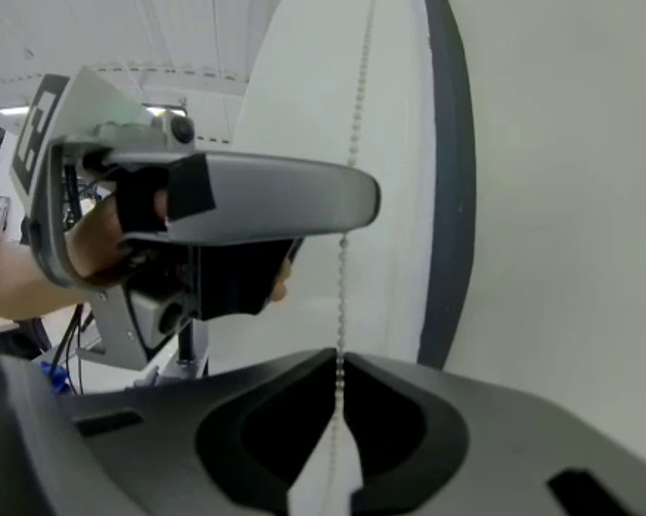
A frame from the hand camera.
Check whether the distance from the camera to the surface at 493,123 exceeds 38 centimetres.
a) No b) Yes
a
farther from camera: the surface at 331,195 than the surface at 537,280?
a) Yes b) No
b
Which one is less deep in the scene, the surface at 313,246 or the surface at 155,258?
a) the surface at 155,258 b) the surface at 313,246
a
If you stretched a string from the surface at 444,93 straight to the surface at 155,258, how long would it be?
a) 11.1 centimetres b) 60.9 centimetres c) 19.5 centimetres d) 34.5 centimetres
d
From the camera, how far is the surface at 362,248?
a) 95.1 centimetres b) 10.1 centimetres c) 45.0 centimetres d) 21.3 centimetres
d
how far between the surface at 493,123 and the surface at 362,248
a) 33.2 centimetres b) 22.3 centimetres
b
